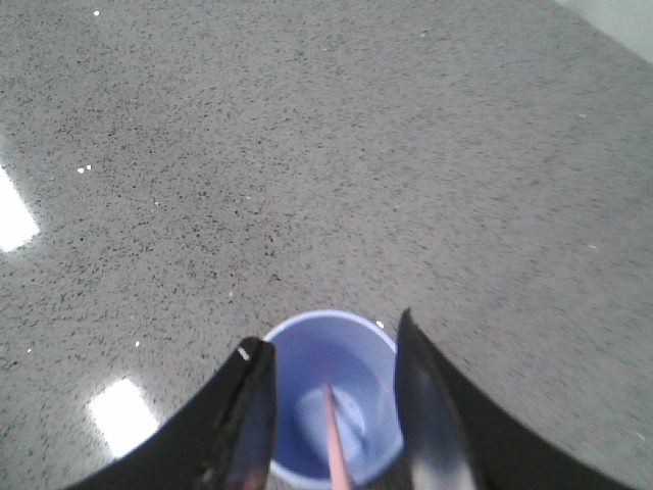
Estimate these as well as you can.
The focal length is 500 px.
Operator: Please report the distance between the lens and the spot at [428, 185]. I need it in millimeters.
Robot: About 411 millimeters from the camera.
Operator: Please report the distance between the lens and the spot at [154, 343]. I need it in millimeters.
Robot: About 344 millimeters from the camera.
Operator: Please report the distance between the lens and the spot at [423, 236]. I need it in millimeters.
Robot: About 388 millimeters from the camera.
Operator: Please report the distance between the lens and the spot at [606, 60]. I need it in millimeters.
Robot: About 482 millimeters from the camera.
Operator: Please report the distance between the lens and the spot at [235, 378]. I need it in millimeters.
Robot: About 92 millimeters from the camera.
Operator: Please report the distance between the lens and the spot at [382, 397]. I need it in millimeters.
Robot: About 272 millimeters from the camera.
